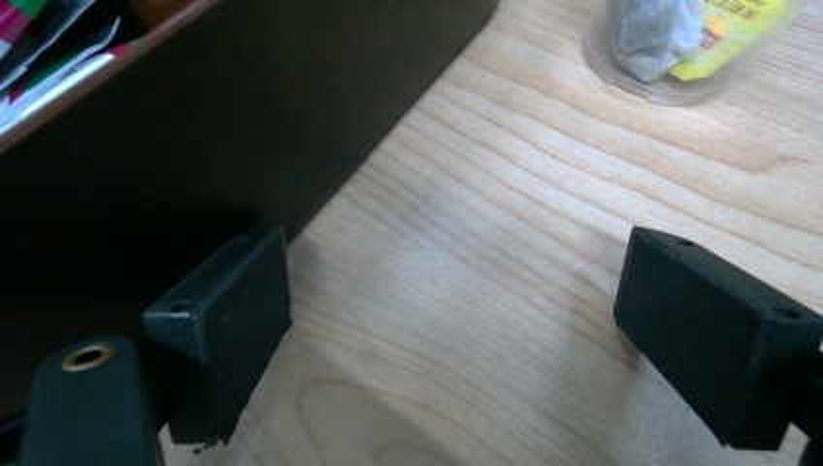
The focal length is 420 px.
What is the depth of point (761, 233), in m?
0.110
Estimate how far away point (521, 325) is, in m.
0.100
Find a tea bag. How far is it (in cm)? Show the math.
Location: (658, 28)
Edge pixels: (616, 40), (699, 40)
Apparent size = 699 - 616 = 83 px
Real size ~ 2.4 cm
Depth = focal length * real size / apparent size = 420 * 2.4 / 83 = 12.1 cm
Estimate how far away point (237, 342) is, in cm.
6.4
